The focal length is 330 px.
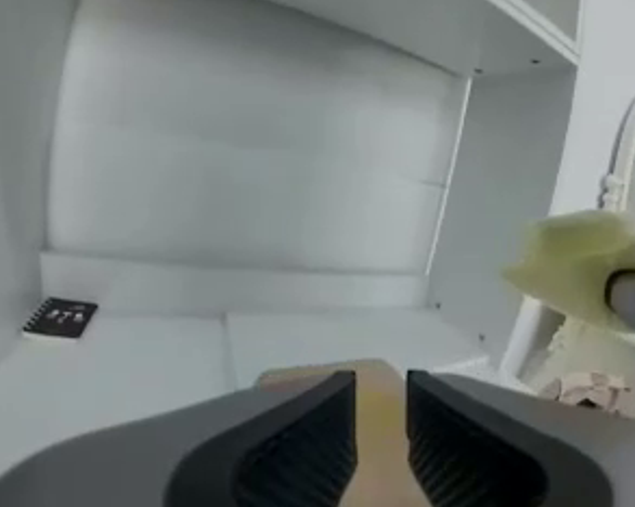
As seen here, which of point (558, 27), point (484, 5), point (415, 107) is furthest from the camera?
point (415, 107)

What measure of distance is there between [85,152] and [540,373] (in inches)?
51.44

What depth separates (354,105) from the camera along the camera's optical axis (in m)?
0.53

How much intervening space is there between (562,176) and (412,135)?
28.8cm

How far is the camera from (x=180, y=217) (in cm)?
51.3

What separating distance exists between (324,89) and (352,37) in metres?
0.11

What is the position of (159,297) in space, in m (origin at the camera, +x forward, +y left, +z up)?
(0.506, 0.249, -0.072)

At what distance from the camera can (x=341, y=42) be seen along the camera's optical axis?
0.49 m

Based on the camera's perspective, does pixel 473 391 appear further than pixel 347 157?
No

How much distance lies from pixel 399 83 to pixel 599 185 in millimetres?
850

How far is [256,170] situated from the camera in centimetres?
52.4

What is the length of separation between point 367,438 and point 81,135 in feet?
1.79

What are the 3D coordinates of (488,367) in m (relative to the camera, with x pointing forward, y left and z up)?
(0.493, -0.281, -0.200)

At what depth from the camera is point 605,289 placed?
5.26 inches

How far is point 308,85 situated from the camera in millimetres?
500

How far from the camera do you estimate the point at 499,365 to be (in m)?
0.48

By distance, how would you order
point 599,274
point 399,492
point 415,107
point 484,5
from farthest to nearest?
point 415,107 > point 484,5 > point 399,492 > point 599,274

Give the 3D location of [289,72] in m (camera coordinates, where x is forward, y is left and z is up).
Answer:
(0.485, 0.053, 0.290)

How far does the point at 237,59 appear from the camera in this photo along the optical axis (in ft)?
1.50

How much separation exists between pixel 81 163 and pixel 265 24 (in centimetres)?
35.4

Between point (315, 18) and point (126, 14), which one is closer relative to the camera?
point (126, 14)

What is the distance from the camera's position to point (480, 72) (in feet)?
1.65

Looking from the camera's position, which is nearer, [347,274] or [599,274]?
[599,274]
